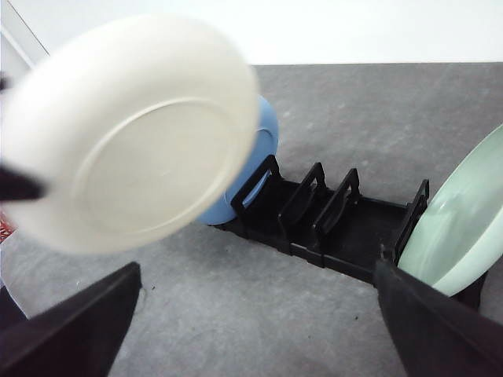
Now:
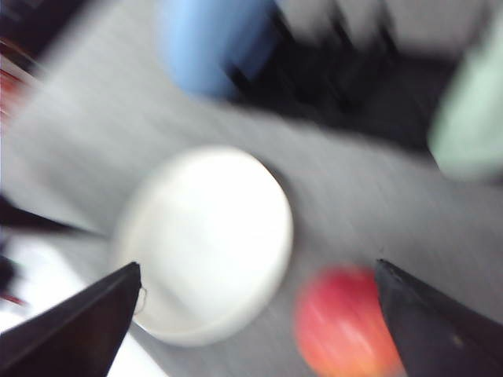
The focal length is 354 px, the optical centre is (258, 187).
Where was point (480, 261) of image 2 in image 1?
out of view
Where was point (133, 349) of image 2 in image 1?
out of view
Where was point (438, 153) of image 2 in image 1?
hidden
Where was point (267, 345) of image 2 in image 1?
out of view
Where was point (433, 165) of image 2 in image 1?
hidden
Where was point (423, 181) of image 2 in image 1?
hidden
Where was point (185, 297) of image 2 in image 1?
out of view
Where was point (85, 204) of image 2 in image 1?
hidden
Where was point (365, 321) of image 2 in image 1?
out of view
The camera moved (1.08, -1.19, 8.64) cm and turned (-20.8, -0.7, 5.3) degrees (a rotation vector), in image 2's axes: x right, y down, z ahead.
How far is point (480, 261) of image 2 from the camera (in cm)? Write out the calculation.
Same point in image 1: out of view, so can't triangulate
Estimated depth ~ 27.1 cm
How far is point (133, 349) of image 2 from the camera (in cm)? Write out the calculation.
Same point in image 1: out of view, so can't triangulate
Estimated depth ~ 36.5 cm
